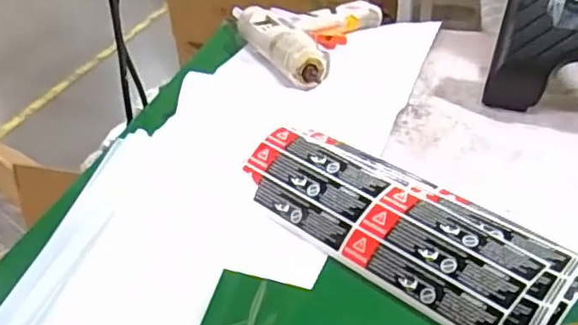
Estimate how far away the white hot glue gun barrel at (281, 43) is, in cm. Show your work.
Opposite edges: (235, 8), (319, 84)
Physical size ≈ 12.8 cm
Size in pixels = √((319 − 235)² + (84 − 8)²) = 113 px
Focal length ≈ 620 px
Distance = focal length × physical size ÷ size in pixels = 620 × 12.8 ÷ 113 = 70.2 cm
